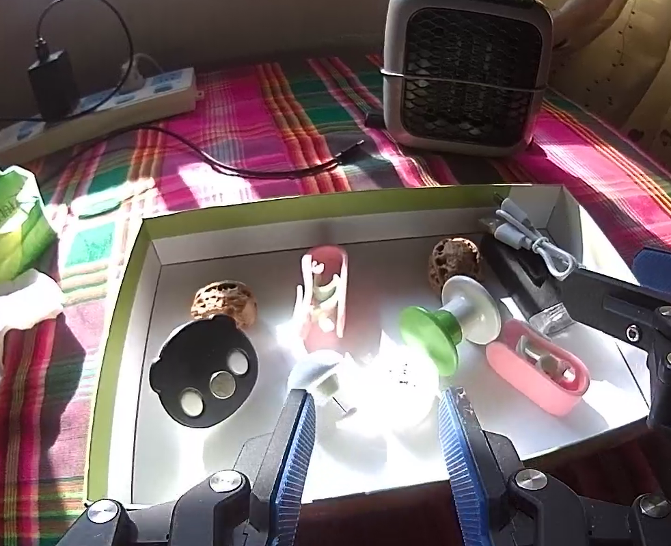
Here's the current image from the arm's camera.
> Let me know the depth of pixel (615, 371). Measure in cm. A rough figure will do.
17 centimetres
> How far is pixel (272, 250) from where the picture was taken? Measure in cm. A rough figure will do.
23 centimetres
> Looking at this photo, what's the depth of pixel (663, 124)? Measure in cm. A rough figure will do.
64 centimetres
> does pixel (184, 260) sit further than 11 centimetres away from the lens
yes
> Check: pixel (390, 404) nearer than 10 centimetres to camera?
no
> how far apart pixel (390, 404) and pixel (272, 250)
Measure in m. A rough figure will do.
0.11 metres
